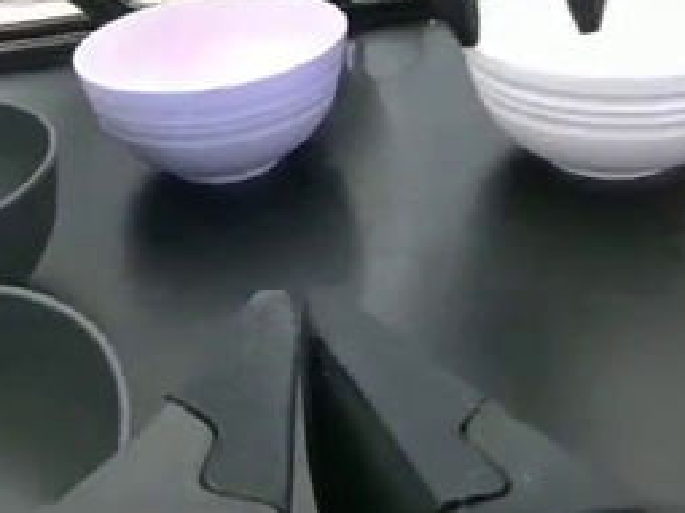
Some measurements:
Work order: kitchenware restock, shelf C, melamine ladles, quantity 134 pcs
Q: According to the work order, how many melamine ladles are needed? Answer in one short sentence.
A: The work order calls for 134 pcs of melamine ladles.
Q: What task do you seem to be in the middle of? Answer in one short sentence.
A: I seem to be handling or sorting bowls on a table, though the exact goal isn't clear.
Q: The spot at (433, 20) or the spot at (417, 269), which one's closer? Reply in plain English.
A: That would be the spot at (417, 269).
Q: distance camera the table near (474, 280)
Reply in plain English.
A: That's 39.2 cm.
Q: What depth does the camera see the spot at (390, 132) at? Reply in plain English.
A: 51.3 cm.
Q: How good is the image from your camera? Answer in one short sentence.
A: It is soft and low in detail, with bright areas washed out near the top.
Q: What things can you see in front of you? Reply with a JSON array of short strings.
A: ["lavender bowl", "white bowl", "two dark grey rounded containers", "dark tabletop", "gripper fingers"]
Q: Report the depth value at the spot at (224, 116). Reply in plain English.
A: Maybe 41.4 cm.
